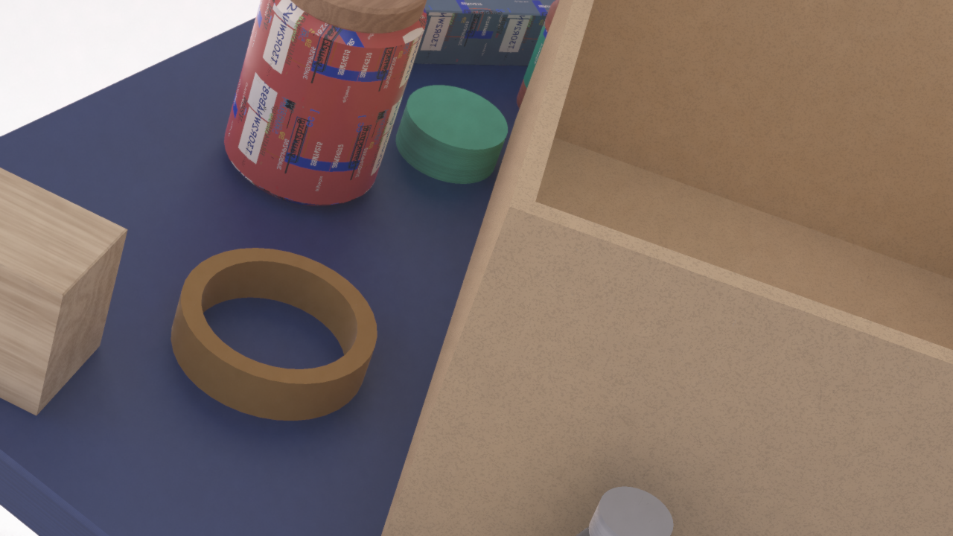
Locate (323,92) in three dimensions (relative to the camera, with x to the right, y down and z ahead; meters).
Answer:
(-0.077, -0.088, 1.052)

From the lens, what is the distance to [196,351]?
3.174 ft

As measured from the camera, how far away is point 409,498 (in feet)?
2.842

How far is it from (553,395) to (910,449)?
0.139 metres

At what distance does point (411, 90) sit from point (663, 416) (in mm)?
445

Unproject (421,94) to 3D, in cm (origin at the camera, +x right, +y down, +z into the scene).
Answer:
(-3.1, -9.7, 117.1)

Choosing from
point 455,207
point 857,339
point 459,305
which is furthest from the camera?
point 455,207

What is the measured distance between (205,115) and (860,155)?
36.9 centimetres

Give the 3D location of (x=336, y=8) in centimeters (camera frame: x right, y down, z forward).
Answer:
(-6.9, -12.7, 102.6)

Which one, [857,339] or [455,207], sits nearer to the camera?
[857,339]

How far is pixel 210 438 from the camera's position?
95.1 centimetres

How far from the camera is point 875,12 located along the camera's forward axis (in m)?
1.133

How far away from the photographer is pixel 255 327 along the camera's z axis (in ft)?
3.342

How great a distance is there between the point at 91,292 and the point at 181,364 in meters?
0.073

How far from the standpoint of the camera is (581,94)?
3.924 ft

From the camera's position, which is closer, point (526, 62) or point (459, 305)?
point (459, 305)

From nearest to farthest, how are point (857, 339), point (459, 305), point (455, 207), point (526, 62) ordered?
point (857, 339) < point (459, 305) < point (455, 207) < point (526, 62)

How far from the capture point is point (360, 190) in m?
1.110

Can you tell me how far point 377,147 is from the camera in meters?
1.095

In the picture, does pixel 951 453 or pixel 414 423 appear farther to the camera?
pixel 414 423

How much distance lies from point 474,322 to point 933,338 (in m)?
0.446

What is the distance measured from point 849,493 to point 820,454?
0.022 meters

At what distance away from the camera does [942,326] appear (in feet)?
3.880
